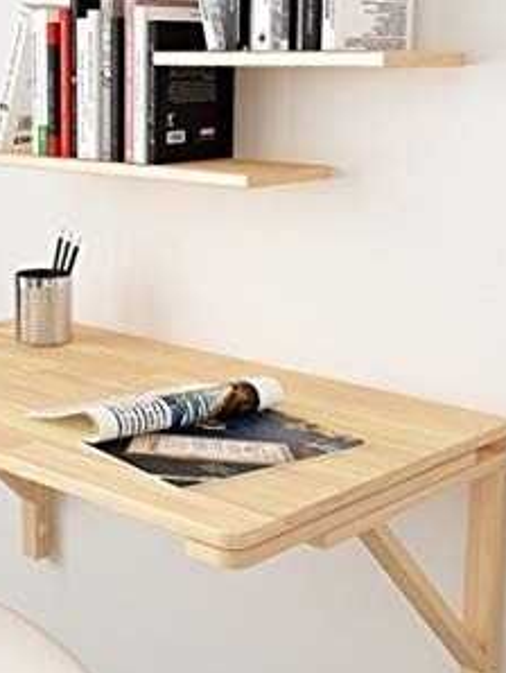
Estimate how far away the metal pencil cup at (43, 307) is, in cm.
236.3
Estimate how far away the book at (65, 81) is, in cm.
224.8
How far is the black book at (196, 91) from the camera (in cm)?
214.5
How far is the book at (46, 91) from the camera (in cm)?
228.9
